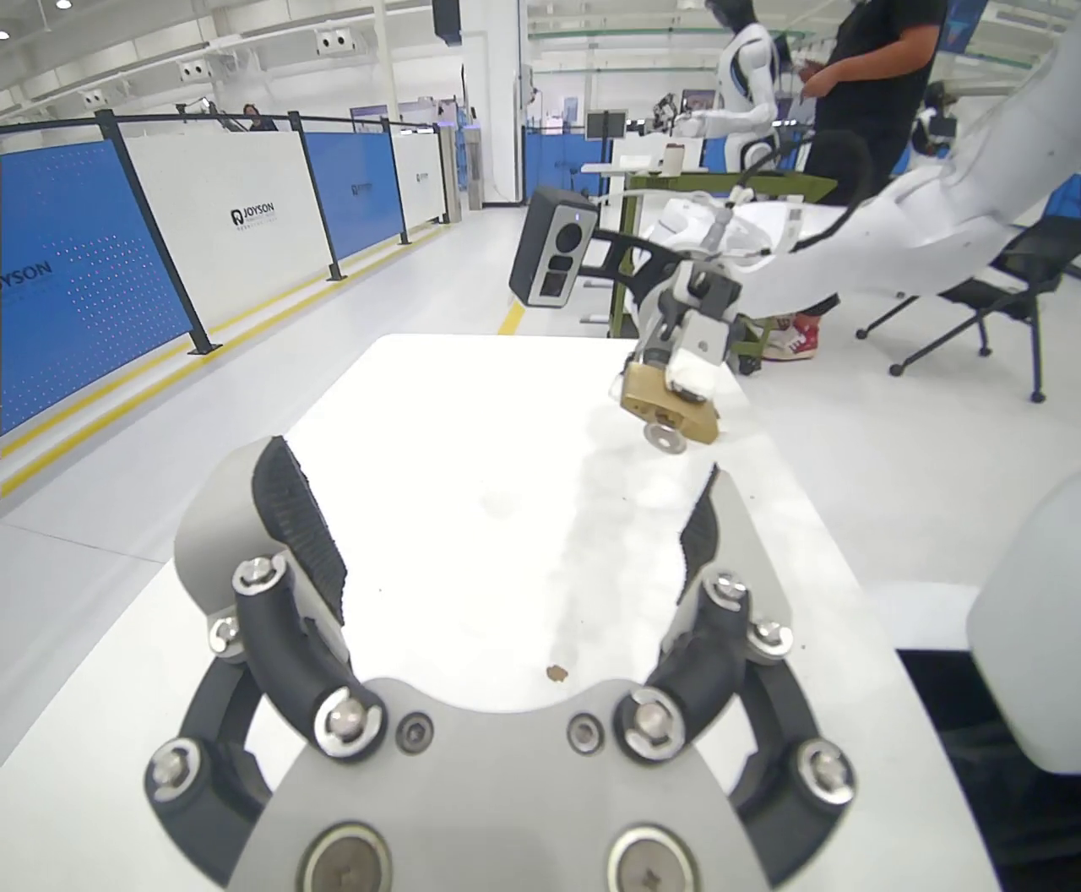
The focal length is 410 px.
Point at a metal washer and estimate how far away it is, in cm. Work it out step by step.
Location: (663, 436)
Edges: (643, 428), (685, 449)
Apparent span = √((685 - 643)² + (449 - 428)²) = 47 px
Physical span ≈ 2.2 cm
Depth = focal length × physical span / apparent span = 410 × 2.2 / 47 = 19.2 cm
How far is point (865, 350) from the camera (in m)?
2.10
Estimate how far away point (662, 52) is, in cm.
433.1
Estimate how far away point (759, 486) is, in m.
0.41
